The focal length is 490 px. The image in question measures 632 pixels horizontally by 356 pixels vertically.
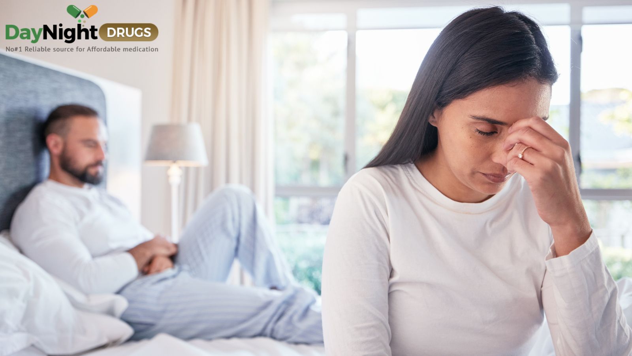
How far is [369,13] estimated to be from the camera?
10.4ft

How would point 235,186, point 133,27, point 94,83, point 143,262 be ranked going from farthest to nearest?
point 235,186
point 143,262
point 94,83
point 133,27

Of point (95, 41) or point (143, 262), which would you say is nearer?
point (95, 41)

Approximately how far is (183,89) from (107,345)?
2133 mm

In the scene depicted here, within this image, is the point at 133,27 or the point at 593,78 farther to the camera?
the point at 593,78

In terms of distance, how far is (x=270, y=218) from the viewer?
3162 millimetres

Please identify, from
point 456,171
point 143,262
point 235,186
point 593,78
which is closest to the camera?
point 456,171

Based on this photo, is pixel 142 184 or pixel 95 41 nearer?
pixel 95 41

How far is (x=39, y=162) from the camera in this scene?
1412mm

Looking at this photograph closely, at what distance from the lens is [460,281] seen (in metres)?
0.83

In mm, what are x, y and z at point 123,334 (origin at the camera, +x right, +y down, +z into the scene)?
(-533, 433, 1349)

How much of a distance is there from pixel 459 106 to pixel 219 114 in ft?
8.44

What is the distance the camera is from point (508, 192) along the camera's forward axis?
0.92m

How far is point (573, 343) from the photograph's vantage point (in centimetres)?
77

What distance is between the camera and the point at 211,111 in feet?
10.6

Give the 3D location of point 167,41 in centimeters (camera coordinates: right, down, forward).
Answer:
(-36, -33, 120)

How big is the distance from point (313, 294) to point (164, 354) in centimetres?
51

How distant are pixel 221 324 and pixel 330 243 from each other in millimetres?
780

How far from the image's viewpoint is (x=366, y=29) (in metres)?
3.17

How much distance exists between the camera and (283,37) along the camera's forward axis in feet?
10.8

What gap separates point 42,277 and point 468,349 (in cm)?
98

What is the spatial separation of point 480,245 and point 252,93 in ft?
8.28

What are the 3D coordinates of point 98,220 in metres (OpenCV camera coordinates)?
(-0.76, 0.15, 1.69)
